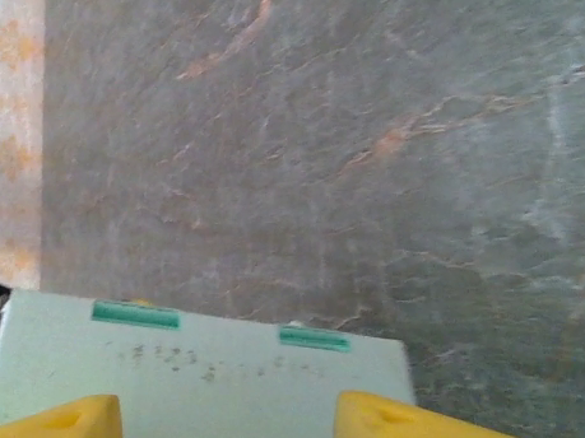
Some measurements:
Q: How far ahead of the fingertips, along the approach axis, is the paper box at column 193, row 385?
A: around 0.013 m
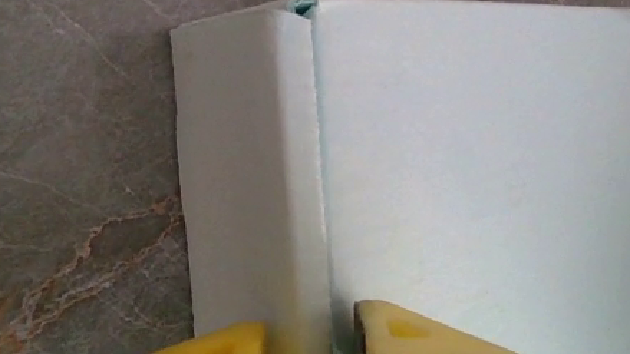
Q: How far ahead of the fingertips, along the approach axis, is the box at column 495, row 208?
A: around 0.031 m
